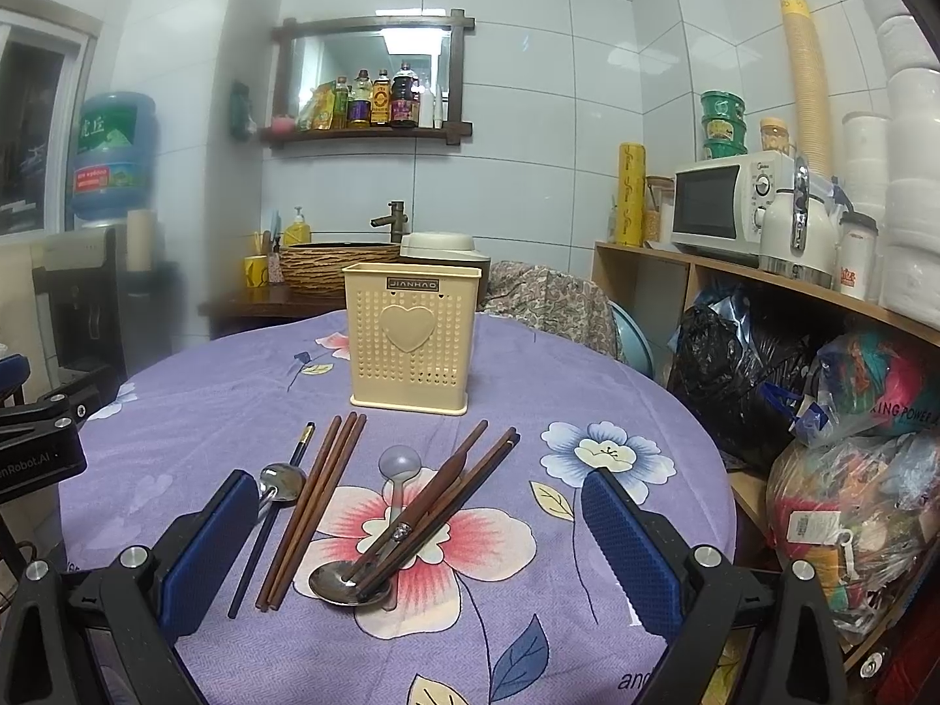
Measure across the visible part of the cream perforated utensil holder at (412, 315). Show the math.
Real size ≈ 13.0 cm
Edge pixels: (348, 330), (472, 342)
Size in the image = sqrt((472 - 348)^2 + (342 - 330)^2) = 125 px
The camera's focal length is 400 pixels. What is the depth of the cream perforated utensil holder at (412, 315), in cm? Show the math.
Depth = focal length * real size / size in the image = 400 * 13.0 / 125 = 41.6 cm
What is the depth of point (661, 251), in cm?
90.2
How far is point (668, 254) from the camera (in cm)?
86.6
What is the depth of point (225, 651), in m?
0.152
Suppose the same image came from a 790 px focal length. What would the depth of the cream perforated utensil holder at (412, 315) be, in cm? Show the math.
Depth = focal length * real size / size in the image = 790 * 13.0 / 125 = 82.2 cm
